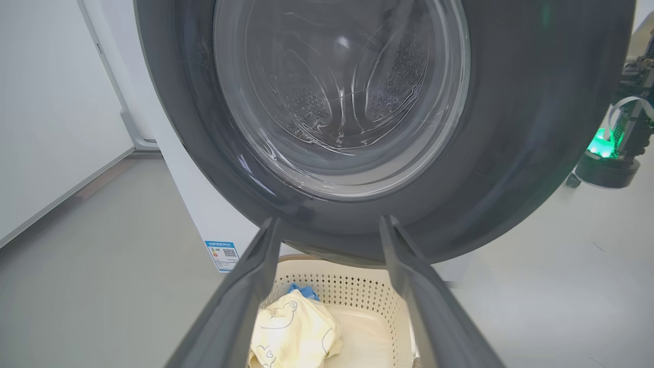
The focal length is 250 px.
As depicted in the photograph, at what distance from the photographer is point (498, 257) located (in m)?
0.636

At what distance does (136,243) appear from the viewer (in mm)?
736

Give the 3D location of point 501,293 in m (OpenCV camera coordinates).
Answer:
(0.403, 0.218, 0.557)

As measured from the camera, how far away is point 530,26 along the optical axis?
0.227 m

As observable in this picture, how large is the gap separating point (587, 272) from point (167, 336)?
0.990 m

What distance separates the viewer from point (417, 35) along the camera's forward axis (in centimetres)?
30.0

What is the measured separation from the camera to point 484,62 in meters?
0.266

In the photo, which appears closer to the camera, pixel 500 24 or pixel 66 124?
pixel 500 24

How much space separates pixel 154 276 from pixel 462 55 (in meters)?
0.796

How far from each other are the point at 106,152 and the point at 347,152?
1.104m

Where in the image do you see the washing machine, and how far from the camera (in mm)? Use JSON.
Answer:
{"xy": [214, 215], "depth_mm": 489}

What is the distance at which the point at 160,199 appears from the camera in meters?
0.911

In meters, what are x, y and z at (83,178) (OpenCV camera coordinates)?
(-0.910, -0.074, 0.905)

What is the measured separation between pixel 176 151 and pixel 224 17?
0.705ft

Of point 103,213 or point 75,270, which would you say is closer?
point 75,270

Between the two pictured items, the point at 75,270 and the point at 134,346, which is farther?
the point at 75,270

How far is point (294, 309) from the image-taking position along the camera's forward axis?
403mm

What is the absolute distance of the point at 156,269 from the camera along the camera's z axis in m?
0.659
